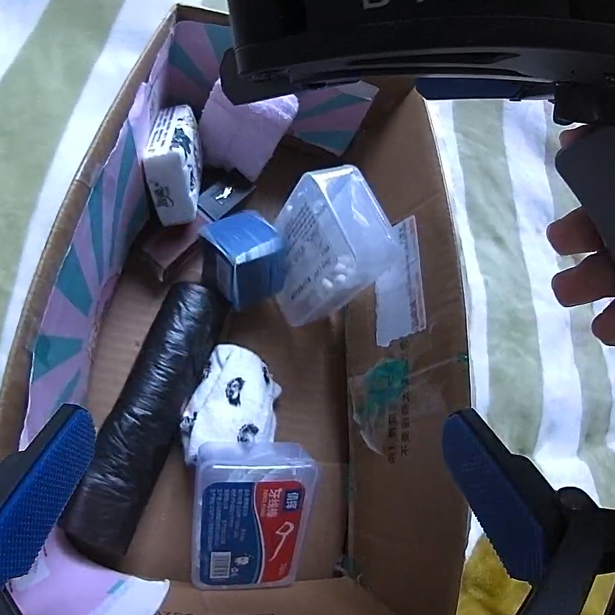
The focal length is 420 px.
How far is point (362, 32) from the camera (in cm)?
6.4
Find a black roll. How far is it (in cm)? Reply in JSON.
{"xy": [103, 513], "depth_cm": 15.6}
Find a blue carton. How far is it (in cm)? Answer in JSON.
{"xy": [244, 246], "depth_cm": 20.6}
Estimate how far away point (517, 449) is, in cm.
27.9
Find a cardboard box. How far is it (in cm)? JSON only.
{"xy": [372, 601], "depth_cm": 15.3}
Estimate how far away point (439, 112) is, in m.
0.362
